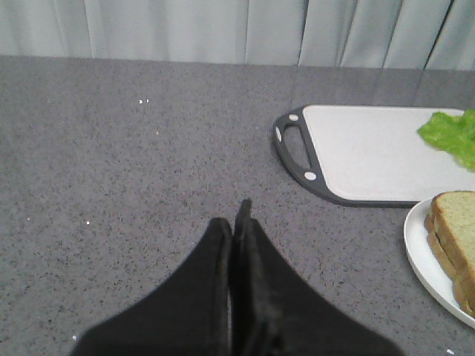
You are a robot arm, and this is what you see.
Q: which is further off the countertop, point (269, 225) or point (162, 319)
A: Point (162, 319).
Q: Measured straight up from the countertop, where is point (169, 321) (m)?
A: Approximately 0.251m.
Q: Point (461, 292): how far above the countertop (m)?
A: Approximately 0.019m.
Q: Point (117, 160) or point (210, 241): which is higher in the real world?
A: Point (210, 241).
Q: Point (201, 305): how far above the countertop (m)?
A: Approximately 0.246m.
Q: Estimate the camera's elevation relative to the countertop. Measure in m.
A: Approximately 0.311m.
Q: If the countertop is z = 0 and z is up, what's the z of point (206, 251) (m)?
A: Approximately 0.231m.
